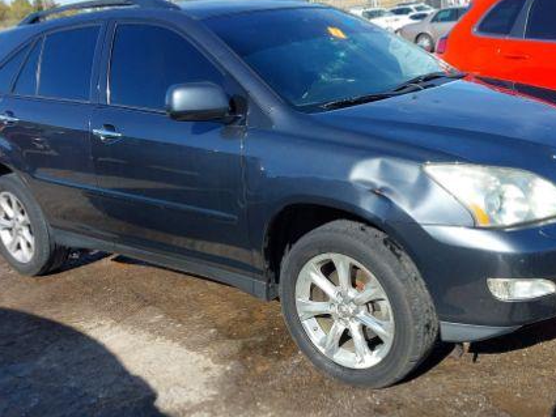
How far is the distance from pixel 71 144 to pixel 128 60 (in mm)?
641

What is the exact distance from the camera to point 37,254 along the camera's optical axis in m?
4.76

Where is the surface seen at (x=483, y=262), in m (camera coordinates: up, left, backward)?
(-0.21, -0.79, -2.56)

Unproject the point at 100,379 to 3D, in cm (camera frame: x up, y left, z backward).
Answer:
(-86, 89, -345)

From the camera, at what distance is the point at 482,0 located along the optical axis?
6325 mm

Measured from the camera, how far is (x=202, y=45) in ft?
11.5

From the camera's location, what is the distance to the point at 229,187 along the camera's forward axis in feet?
10.8

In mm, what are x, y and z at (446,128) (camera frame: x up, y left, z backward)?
(348, -736, -2919)

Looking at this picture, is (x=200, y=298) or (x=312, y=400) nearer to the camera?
(x=312, y=400)

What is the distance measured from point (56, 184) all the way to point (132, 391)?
163cm

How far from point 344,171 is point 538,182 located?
78 cm

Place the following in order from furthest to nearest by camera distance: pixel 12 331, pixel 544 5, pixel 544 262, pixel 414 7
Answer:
pixel 414 7 → pixel 544 5 → pixel 12 331 → pixel 544 262

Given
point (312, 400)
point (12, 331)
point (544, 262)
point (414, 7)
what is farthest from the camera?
point (414, 7)

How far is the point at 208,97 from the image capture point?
3142 millimetres

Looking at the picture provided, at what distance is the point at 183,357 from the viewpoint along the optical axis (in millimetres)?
3566

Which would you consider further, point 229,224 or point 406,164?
point 229,224

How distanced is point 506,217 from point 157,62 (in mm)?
2085

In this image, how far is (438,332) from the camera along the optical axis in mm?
2843

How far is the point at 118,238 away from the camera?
4137 millimetres

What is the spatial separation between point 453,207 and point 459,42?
4.22 meters

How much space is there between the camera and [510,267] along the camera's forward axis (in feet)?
8.32

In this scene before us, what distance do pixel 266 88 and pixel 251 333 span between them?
1.36 meters

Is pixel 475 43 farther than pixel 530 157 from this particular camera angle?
Yes
